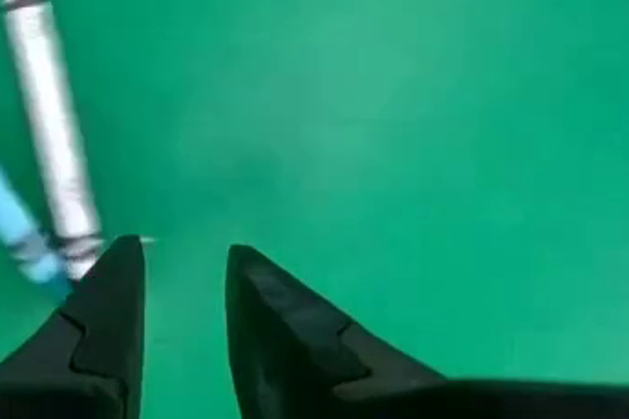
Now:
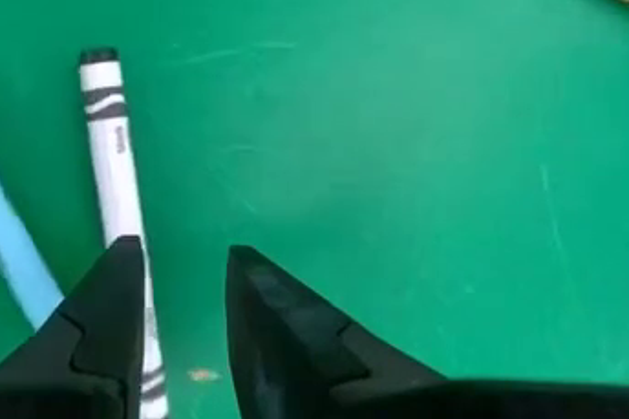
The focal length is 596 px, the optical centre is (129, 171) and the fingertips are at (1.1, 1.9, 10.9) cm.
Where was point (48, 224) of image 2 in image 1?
out of view
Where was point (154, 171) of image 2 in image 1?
[76, 61]
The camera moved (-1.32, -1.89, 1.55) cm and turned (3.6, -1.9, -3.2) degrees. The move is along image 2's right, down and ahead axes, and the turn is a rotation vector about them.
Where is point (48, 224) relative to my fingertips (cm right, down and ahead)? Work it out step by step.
In image 1: out of view, so can't triangulate
Estimated depth ≈ 12.9 cm
Right of the camera = (x - centre x) × depth / focal length = (48 - 129) × 12.9 / 596 = -1.8 cm
Down from the camera = (y - centre y) × depth / focal length = (224 - 171) × 12.9 / 596 = 1.1 cm
From the fingertips = (right, down, depth) - fingertips = (-1.8, 1.1, 12.9) - (1.1, 1.9, 10.9) = (-2.9, -0.8, 2.0) cm
Between the fingers? no
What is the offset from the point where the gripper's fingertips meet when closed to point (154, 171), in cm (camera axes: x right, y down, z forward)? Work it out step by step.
In image 1: (76, 61)
Lens distortion: small
Corrected for the turn = (76, 61) rotated by (-3.6, 1.9, 3.2) degrees = (101, 97)
Shift in y = 97 - 171 = -74 px
Pixels from centre = 97 - 171 = -74 px
Depth = (focal length × move down - pixels from centre × move ahead) / shift = (596 × (-1.89) - (-74) × 1.55) / (-74) = (-1126.44 - (-114.7)) / (-74) = -1011.74 / (-74) = 13.7 cm
Right of the camera = (x - centre x) × depth / focal length = (154 - 129) × 13.7 / 596 = 0.6 cm
Down from the camera = (y - centre y) × depth / focal length = (171 - 171) × 13.7 / 596 = 0.0 cm
From the fingertips = (right, down, depth) - fingertips = (0.6, 0.0, 13.7) - (1.1, 1.9, 10.9) = (-0.5, -1.9, 2.8) cm
Between the fingers? no
